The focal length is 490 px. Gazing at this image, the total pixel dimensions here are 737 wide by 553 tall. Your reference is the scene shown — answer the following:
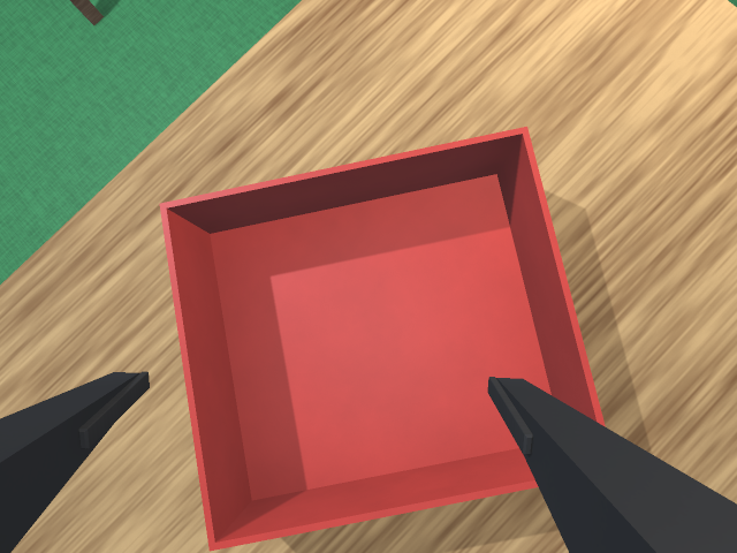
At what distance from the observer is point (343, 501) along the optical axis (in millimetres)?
326

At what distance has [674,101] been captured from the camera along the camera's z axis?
403 mm

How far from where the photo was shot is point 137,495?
15.03 inches

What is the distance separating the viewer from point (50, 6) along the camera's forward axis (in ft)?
4.966

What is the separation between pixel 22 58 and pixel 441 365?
5.726ft

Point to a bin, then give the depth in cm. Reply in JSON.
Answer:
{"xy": [369, 335], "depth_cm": 38.7}

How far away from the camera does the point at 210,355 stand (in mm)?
350

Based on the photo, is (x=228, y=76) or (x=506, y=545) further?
(x=228, y=76)

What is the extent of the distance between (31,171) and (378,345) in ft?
4.946

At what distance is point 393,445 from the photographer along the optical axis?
375 millimetres

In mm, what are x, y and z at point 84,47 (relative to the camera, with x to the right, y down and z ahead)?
(-870, -700, 1489)

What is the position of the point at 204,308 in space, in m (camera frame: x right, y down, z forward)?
(-0.121, 0.023, 0.358)

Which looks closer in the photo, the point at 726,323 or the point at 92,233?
the point at 726,323

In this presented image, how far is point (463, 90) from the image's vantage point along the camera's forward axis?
41.3 centimetres

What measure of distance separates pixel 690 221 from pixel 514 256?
0.472 ft

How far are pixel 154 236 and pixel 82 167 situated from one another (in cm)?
126.0

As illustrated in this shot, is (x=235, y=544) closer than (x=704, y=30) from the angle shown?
Yes

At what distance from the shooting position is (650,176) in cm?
39.6
